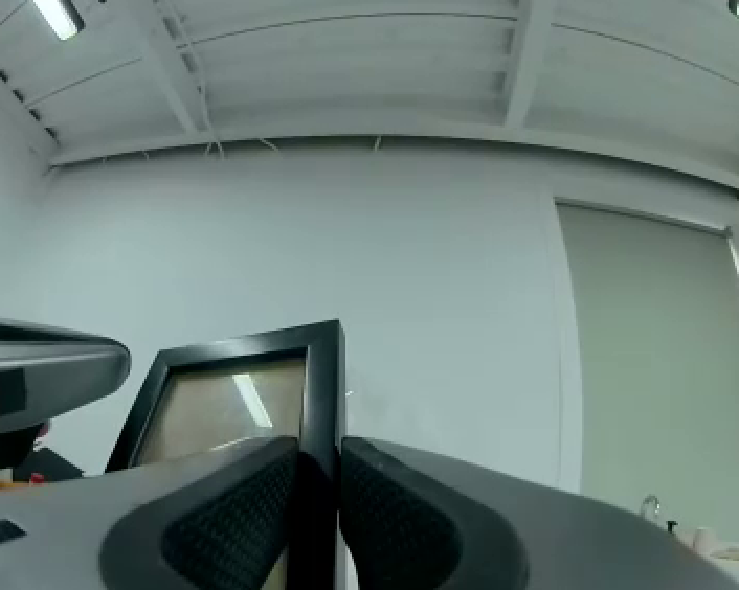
**Question:** What's the camera's distance to pixel 283,176? (Unit: m)
**Answer:** Approximately 1.81 m.

**Question:** Can you tell if pixel 499,99 is closer to the camera than pixel 208,155?
**Answer:** Yep.

**Question:** So is pixel 555,302 further from the camera than 2 m, would you say?
**Answer:** Nope.

**Question:** How far is pixel 51,88 away from pixel 426,128? (Unit: m)
**Answer:** Approximately 2.81 m.

**Question:** Let me know the depth of pixel 426,128. (Unit: m)
**Answer:** Approximately 1.62 m.

**Question:** is the camera less than 0.9 m away from pixel 51,88
**Answer:** Nope.

**Question:** Work out how far pixel 208,155 is from pixel 499,99. (Unit: m)
**Answer:** Approximately 1.96 m.

